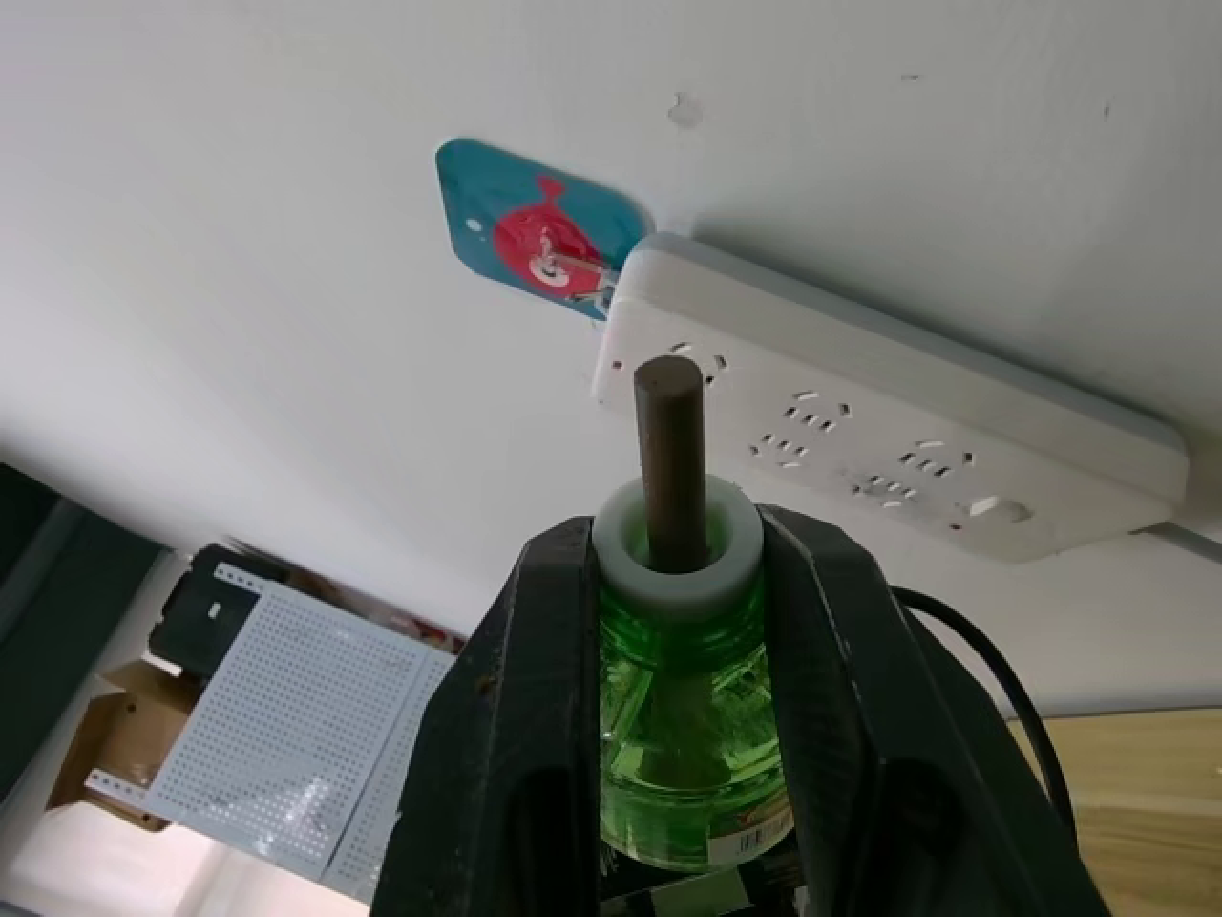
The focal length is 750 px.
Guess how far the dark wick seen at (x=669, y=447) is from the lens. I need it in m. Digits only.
0.080

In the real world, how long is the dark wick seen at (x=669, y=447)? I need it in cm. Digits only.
2.5

